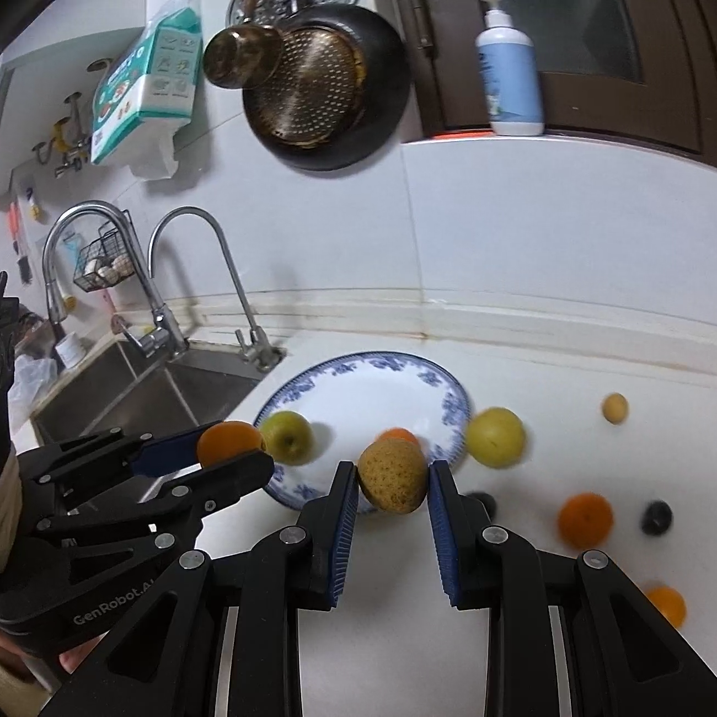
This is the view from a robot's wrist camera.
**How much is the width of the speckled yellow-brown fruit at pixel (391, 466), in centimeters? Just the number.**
2.3

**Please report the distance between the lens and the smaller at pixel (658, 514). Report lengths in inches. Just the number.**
6.9

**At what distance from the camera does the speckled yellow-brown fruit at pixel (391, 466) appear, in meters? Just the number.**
0.112

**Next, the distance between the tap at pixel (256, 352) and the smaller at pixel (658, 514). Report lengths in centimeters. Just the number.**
48.8

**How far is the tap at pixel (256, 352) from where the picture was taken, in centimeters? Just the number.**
44.9

